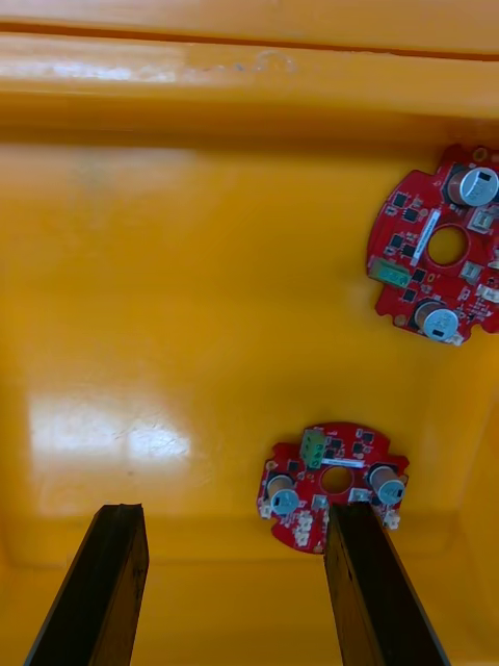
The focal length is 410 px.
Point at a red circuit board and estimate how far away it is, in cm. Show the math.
Pixel: (358, 450)
Endpoints: (257, 509), (406, 459)
Size in the image = √((406 − 257)² + (509 − 459)²) = 157 px
Actual size ≈ 9.5 cm
Distance = focal length × actual size / size in the image = 410 × 9.5 / 157 = 24.8 cm
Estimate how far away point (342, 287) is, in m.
0.210
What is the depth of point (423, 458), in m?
0.254
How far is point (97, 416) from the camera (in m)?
0.230
